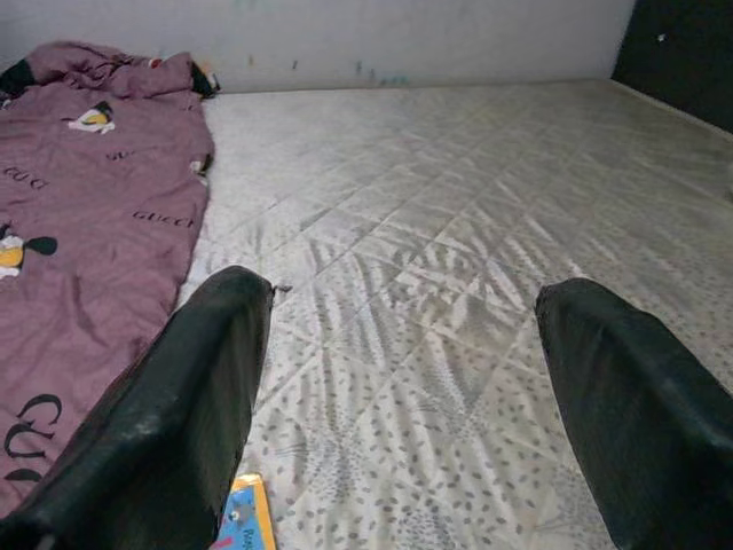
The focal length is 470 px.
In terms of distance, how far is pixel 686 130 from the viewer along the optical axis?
1196 mm

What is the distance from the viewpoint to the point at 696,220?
835 mm

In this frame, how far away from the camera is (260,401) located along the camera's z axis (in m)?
0.50

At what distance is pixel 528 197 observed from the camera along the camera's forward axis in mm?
873

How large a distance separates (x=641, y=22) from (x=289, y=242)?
1.33 metres

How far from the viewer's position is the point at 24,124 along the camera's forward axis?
958 millimetres

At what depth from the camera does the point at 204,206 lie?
0.80 metres

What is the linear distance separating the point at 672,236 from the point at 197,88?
112.1 centimetres

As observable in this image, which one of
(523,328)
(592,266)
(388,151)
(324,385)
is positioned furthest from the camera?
(388,151)

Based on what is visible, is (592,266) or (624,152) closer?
(592,266)

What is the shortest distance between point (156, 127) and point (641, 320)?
1073 mm

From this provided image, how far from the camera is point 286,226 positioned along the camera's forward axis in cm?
76.9

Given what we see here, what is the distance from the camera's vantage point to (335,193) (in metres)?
0.86

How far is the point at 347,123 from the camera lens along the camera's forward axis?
3.745ft

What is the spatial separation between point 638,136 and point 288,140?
2.814 ft

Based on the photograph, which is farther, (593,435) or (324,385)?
(324,385)

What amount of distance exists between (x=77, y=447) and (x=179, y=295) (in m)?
0.61

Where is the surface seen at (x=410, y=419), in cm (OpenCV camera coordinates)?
(4.5, 15.8, 48.7)

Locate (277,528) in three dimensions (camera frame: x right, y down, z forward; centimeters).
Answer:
(-7.7, 22.4, 39.9)

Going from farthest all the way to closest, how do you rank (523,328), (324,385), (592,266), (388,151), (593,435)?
(388,151)
(592,266)
(523,328)
(324,385)
(593,435)

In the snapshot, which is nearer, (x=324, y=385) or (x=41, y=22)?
(x=324, y=385)

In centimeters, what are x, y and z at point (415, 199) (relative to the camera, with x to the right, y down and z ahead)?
(8.8, -12.6, 85.0)

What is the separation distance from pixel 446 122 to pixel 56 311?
937 millimetres
